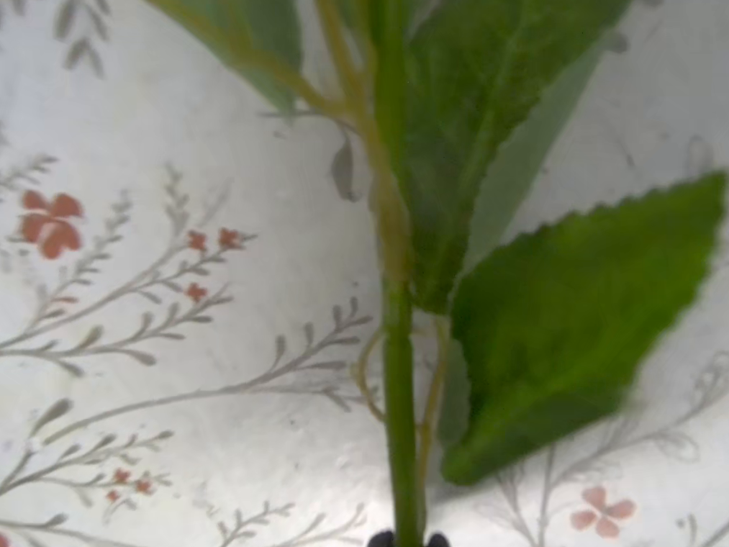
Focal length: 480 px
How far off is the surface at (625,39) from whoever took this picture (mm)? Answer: 75 millimeters
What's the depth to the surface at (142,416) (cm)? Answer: 11.5 centimeters
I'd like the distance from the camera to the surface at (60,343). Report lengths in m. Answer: 0.115 meters
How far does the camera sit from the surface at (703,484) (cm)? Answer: 9.0 centimeters
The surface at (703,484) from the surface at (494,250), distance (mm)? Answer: 62 millimeters
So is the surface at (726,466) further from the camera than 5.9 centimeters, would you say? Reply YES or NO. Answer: YES
